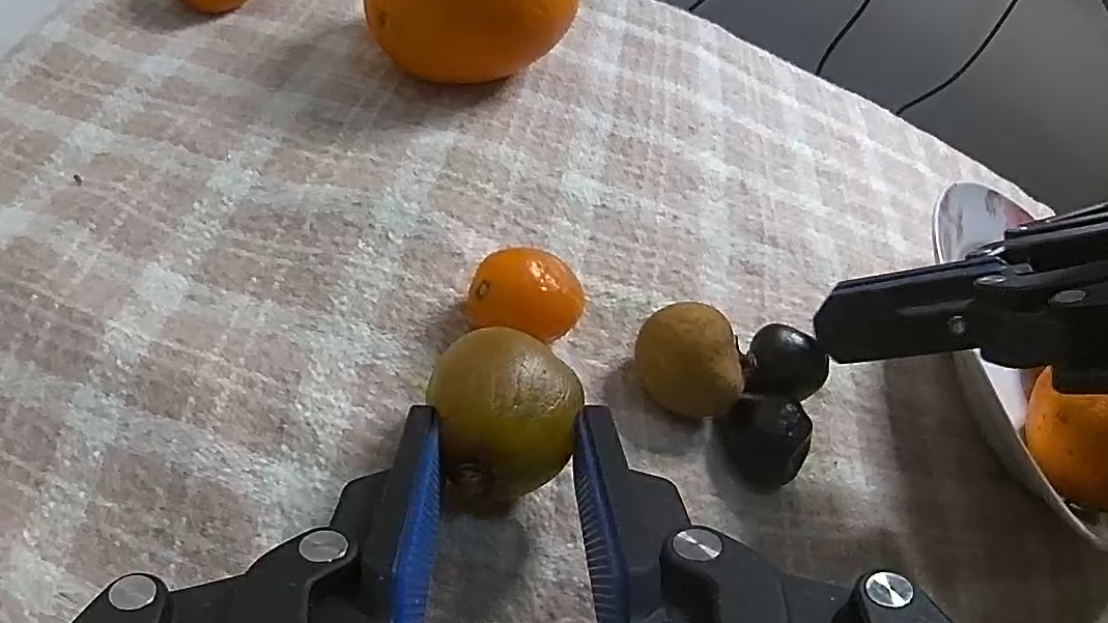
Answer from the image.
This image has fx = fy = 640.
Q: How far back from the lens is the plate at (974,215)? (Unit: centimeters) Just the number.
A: 22.9
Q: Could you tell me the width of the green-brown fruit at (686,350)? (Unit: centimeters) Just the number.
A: 2.6
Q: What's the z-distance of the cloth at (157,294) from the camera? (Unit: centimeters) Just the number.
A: 13.4
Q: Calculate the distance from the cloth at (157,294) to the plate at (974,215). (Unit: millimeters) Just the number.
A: 308
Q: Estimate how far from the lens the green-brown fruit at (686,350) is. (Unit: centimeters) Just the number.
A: 14.8
